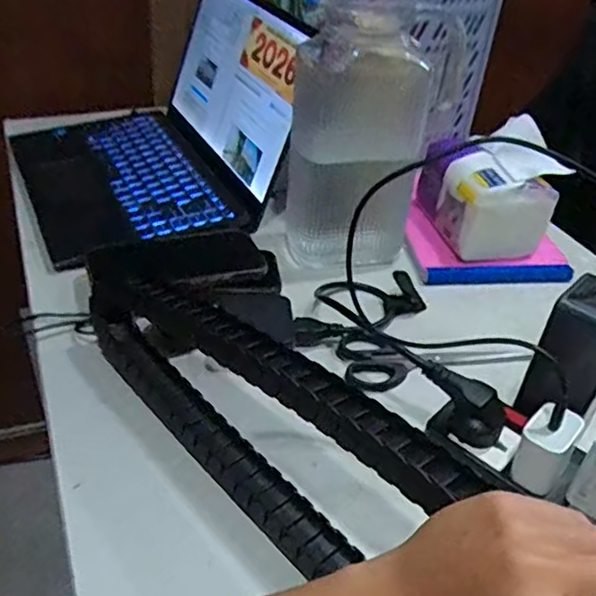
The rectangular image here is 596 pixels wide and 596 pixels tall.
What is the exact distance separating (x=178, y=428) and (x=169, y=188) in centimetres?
38.6

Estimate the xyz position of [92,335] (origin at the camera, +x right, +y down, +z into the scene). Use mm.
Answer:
(-181, 33, 559)

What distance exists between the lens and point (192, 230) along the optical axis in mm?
687

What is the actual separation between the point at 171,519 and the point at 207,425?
6.9 centimetres

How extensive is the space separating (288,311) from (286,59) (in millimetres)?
301

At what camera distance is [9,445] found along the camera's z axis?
1445 millimetres

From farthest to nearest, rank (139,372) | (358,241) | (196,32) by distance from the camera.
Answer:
(196,32) → (358,241) → (139,372)

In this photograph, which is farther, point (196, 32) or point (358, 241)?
point (196, 32)

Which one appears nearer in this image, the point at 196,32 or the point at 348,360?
the point at 348,360

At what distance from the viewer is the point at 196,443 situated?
1.481 ft

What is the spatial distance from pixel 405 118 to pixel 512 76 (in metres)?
0.728

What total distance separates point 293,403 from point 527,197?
0.404 m

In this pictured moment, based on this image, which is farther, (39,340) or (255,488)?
(39,340)

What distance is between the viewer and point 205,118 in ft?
2.855

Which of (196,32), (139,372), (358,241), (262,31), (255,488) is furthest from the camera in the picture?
(196,32)

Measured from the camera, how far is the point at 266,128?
0.717 metres

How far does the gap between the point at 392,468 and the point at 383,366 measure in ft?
0.739

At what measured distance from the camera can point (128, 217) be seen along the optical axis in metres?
0.705

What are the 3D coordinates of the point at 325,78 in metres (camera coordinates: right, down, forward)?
(0.025, -0.201, 0.585)

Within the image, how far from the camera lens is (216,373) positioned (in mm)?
536

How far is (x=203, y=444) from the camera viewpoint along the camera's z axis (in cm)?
45.3

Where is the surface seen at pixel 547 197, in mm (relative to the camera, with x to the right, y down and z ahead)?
(259, -105, 664)

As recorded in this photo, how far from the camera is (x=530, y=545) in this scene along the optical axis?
0.829 feet
